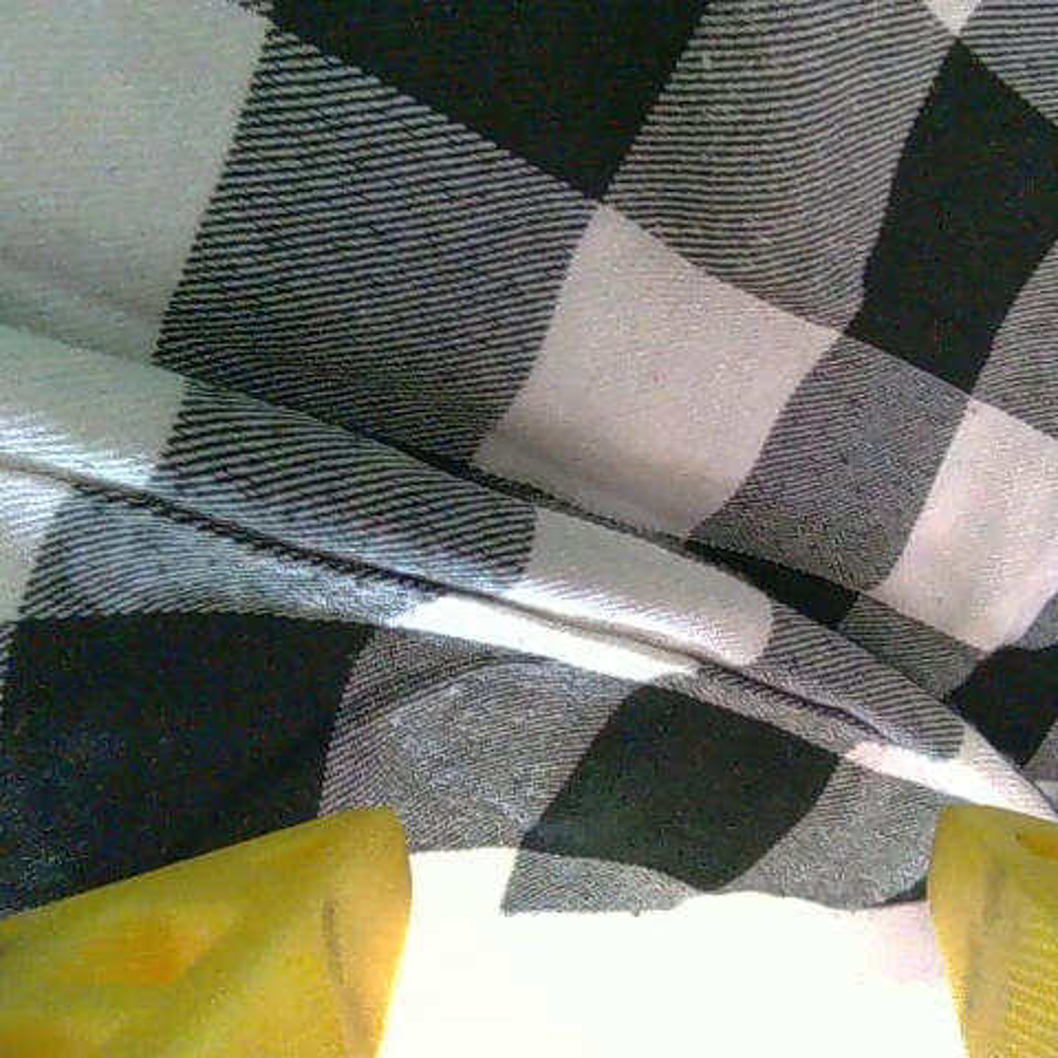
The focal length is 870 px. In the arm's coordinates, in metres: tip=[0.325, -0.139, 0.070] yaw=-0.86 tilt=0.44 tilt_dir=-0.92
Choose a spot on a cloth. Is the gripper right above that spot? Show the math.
Cloth: at (675, 375)
Going straight down, the gripper lands at: (563, 679)
Gap right in the picture ≈ 0.020 m
Gap up in the picture ≈ 0.039 m
Picture right, in the arm's axes = (cos(yaw), sin(yaw)) = (cos(-0.86), sin(-0.86)) = (0.652, -0.758)
Picture up, in the arm's axes = (-sin(yaw), cos(yaw)) = (0.758, 0.652)
Move = gap right × picture right + gap up × picture up = 0.020 × (0.652, -0.758) + 0.039 × (0.758, 0.652) = (0.043, 0.010) m
New position = tip + move = (0.325, -0.139) + (0.043, 0.010) = (0.368, -0.129) m
Distance to move = √(0.043² + 0.010²) = 0.044 m
Lined up (within 0.02 m)? 0.044 ≥ 0.02, so no
